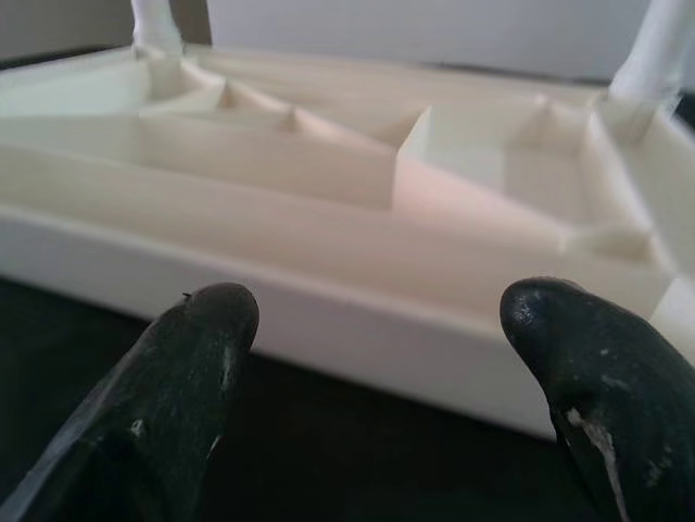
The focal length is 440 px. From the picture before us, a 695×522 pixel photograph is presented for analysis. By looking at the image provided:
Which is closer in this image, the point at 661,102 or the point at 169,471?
the point at 169,471

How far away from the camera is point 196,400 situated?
0.066 metres

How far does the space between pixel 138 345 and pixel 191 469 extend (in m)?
0.021

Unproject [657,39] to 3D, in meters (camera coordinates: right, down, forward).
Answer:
(0.193, -0.134, 0.273)

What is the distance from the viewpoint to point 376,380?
12.9cm

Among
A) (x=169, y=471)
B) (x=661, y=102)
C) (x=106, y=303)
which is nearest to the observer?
(x=169, y=471)

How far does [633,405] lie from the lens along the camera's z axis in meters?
0.061

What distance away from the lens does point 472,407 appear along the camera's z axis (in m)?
0.114

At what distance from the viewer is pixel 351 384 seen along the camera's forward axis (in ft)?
0.468

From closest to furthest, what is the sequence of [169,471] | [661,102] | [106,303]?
[169,471]
[106,303]
[661,102]

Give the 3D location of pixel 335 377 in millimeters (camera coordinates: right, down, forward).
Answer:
(-4, 40, 145)

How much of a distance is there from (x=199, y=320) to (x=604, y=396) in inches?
2.58

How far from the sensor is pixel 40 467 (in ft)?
0.180

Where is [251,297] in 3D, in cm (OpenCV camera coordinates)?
(-2.0, 0.9, 9.4)

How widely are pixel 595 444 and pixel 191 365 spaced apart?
62mm

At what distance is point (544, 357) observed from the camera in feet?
0.258

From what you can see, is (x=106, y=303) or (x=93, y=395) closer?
(x=93, y=395)

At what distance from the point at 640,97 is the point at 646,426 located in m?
0.292

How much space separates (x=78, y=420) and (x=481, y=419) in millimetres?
97

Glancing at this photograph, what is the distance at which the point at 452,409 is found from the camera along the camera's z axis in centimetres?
12.3

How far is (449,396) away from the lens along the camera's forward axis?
0.118 m
